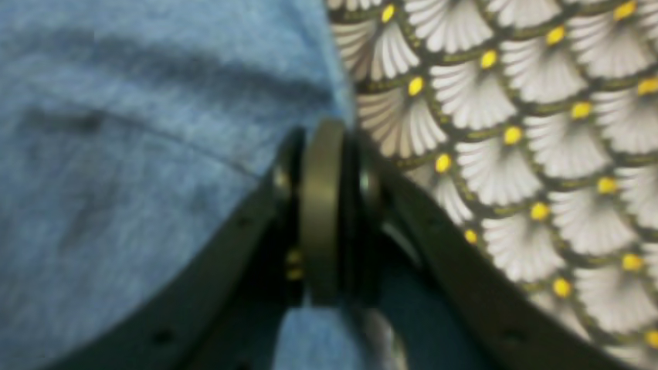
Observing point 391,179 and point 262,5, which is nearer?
point 391,179

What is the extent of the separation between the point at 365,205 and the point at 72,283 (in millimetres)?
103

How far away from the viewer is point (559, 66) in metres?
0.146

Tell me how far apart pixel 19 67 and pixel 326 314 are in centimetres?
12.7

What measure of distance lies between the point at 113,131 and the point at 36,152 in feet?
0.082

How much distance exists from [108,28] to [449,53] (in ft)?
0.371

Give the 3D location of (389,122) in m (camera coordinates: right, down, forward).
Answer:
(0.020, -0.021, 0.141)

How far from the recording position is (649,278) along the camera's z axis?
0.473 ft

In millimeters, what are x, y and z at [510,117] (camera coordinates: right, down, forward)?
(63, -23, 144)

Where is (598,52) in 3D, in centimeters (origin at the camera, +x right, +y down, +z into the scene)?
(9.6, -4.7, 14.7)

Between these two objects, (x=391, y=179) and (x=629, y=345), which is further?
(x=629, y=345)

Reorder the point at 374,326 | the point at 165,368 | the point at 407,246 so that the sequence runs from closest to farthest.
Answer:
1. the point at 165,368
2. the point at 407,246
3. the point at 374,326

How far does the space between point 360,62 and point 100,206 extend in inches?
3.78

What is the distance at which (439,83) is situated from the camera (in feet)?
0.470

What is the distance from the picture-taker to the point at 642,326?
0.143m

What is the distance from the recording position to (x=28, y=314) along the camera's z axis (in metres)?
0.135

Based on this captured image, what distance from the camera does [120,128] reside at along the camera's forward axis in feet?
0.455

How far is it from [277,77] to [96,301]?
0.092 meters

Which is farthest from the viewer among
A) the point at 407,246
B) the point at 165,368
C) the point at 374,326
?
the point at 374,326

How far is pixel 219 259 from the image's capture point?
7.5 cm

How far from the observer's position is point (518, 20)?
146 mm

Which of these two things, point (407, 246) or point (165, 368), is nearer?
point (165, 368)

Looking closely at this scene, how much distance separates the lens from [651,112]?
0.483 feet
